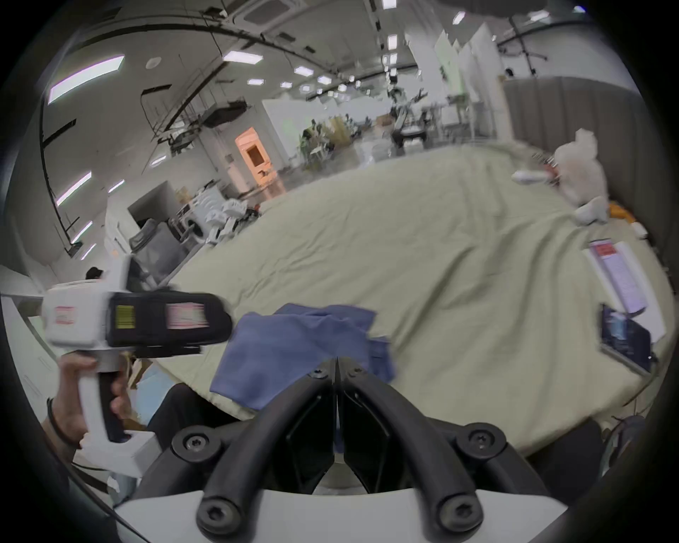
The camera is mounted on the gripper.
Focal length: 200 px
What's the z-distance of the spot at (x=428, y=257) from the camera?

~31.0 centimetres

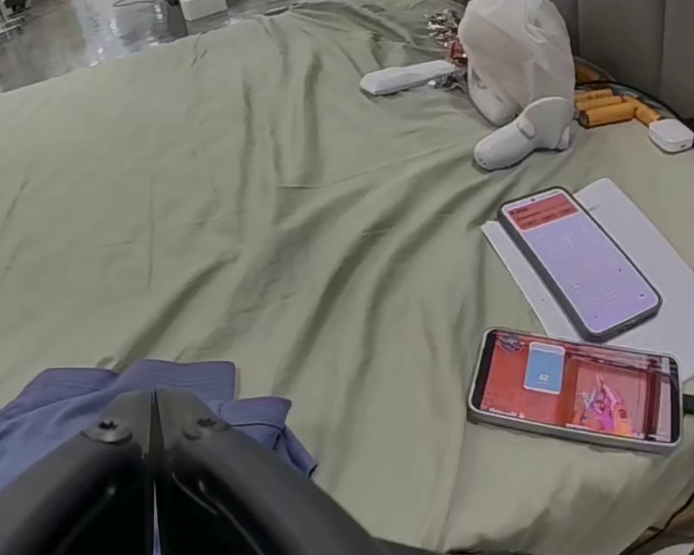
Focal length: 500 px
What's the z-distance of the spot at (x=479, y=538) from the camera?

~26.4 centimetres

